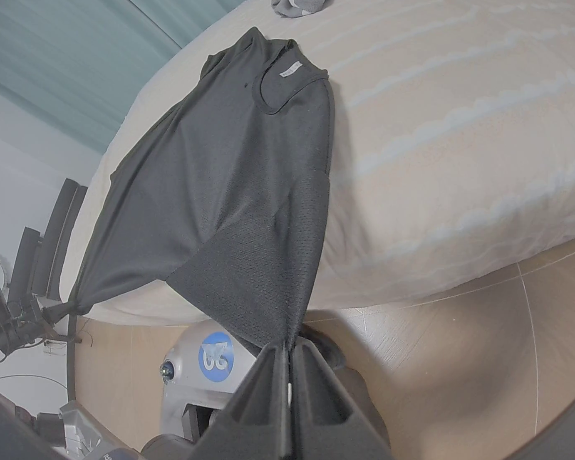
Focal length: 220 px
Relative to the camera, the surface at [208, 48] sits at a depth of 58.0 cm.
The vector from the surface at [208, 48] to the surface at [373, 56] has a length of 68.7 cm.
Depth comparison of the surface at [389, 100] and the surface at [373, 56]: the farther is the surface at [373, 56].
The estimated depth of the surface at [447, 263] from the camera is 15.6 cm.
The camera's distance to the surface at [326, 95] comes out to 18.9 cm.
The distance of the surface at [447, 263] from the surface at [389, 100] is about 15.0 cm.
